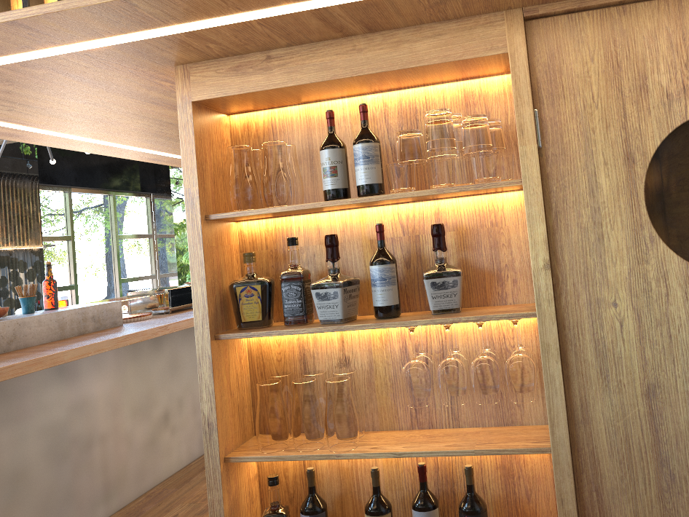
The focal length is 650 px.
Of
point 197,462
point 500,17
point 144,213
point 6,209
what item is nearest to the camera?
point 500,17

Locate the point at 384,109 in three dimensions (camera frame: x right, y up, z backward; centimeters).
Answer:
(13, 50, -214)

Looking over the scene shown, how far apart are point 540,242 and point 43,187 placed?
29.0 feet

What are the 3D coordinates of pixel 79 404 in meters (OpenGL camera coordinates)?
(-1.44, -0.79, -3.78)

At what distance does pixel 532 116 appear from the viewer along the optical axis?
176 cm

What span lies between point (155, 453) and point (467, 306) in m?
3.01

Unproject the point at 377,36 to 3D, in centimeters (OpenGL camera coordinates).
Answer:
(10, 67, -189)

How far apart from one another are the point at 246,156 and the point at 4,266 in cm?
704

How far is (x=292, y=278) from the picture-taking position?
210 centimetres

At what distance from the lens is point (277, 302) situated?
2285 mm

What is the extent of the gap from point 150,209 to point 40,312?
8.06 metres

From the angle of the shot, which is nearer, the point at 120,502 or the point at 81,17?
the point at 81,17

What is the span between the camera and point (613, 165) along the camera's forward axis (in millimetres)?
1724

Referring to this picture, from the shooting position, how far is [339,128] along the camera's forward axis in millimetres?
2186

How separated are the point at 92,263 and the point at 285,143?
29.1 ft

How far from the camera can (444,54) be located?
1828 mm

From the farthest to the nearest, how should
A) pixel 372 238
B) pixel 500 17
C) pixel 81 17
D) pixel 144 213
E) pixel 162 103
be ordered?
pixel 144 213, pixel 162 103, pixel 372 238, pixel 500 17, pixel 81 17

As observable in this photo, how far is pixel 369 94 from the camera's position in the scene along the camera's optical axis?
7.05ft

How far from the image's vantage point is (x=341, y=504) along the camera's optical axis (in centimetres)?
225

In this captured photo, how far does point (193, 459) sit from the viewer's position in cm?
481

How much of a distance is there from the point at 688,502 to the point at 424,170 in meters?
1.22

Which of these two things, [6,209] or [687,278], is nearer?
[687,278]

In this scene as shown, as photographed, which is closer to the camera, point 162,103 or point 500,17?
point 500,17
